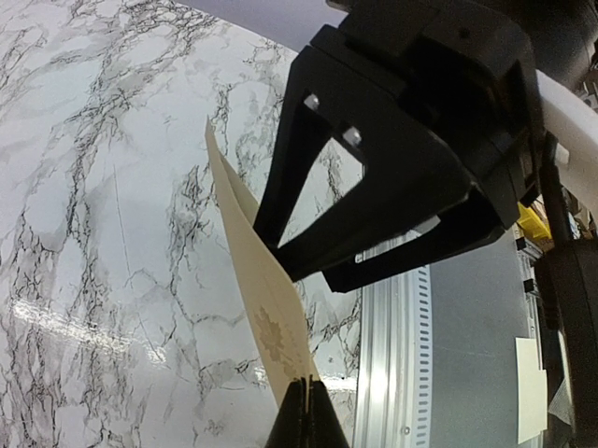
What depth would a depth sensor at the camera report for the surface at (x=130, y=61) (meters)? 0.314 metres.
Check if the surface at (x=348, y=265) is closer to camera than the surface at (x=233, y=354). Yes
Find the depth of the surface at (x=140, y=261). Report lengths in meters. Roughly 0.249 metres.
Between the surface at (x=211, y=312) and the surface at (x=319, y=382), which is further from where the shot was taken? the surface at (x=211, y=312)
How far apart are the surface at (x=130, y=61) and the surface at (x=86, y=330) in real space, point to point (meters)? Approximately 0.315 metres.
